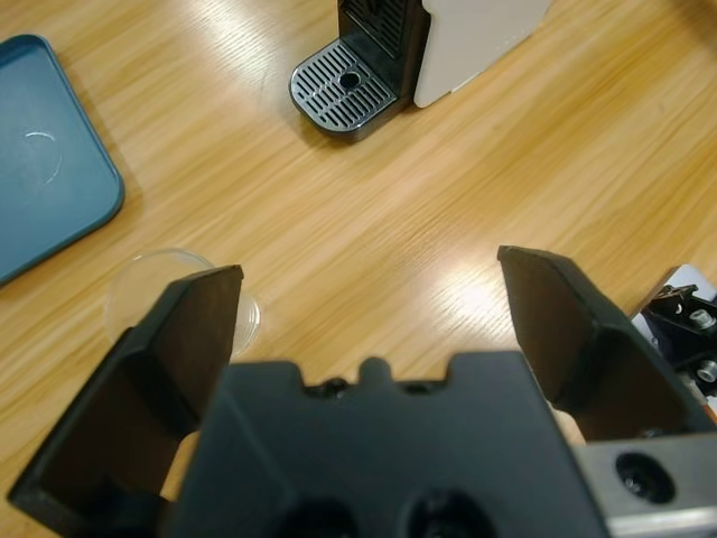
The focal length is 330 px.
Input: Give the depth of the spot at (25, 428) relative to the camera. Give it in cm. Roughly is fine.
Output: 26 centimetres
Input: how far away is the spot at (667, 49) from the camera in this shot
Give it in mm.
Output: 362 millimetres
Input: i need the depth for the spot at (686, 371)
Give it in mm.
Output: 261 millimetres
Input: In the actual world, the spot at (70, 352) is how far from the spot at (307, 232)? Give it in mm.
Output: 218 millimetres
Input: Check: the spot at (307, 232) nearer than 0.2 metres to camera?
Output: No
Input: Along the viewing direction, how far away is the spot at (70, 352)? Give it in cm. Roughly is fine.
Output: 27 centimetres
